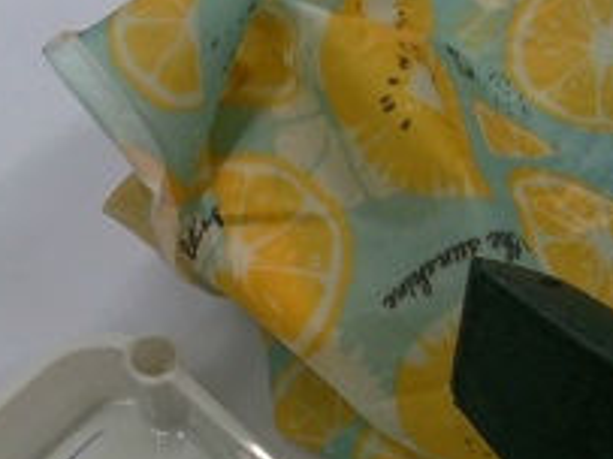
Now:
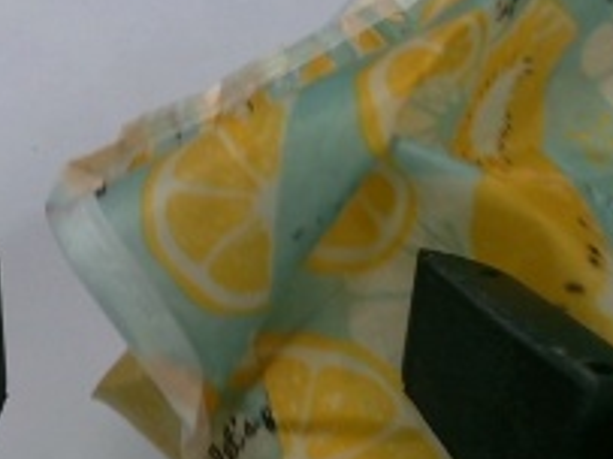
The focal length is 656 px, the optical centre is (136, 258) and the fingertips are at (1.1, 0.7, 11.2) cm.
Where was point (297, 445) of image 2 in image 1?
[236, 233]
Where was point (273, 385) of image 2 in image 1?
[220, 190]
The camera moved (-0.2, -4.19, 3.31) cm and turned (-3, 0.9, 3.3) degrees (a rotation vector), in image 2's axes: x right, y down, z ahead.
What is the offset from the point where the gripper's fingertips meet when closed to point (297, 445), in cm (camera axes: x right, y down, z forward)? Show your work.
In image 1: (236, 233)
Lens distortion: small
With the camera's turn undone = (236, 233) rotated by (3, -0.9, -3.3) degrees = (223, 193)
Disparity in y = 193 - 445 = -252 px
Pixels from centre = 193 - 258 = -65 px
Depth = (focal length × move down - pixels from centre × move ahead) / disparity = (656 × (-4.19) - (-65) × 3.31) / (-252) = (-2748.64 - (-215.15)) / (-252) = -2533.49 / (-252) = 10.1 cm
Right of the camera = (x - centre x) × depth / focal length = (297 - 136) × 10.1 / 656 = 2.5 cm
Down from the camera = (y - centre y) × depth / focal length = (445 - 258) × 10.1 / 656 = 2.9 cm
Offset = (right, down, depth) - fingertips = (2.5, 2.9, 10.1) - (1.1, 0.7, 11.2) = (1.4, 2.2, -1.1) cm
Is that point where the fingertips would close? maybe
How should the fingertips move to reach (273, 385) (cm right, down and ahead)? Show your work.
In image 1: (220, 190)
Lens distortion: small
With the camera's turn undone = (220, 190) rotated by (3, -0.9, -3.3) degrees = (205, 151)
Disparity in y = 151 - 385 = -234 px
Pixels from centre = 151 - 258 = -107 px
Depth = (focal length × move down - pixels from centre × move ahead) / disparity = (656 × (-4.19) - (-107) × 3.31) / (-234) = (-2748.64 - (-354.17)) / (-234) = -2394.47 / (-234) = 10.2 cm
Right of the camera = (x - centre x) × depth / focal length = (273 - 136) × 10.2 / 656 = 2.1 cm
Down from the camera = (y - centre y) × depth / focal length = (385 - 258) × 10.2 / 656 = 2.0 cm
Offset = (right, down, depth) - fingertips = (2.1, 2.0, 10.2) - (1.1, 0.7, 11.2) = (1.0, 1.3, -1.0) cm
Is that point where the fingertips would close? yes
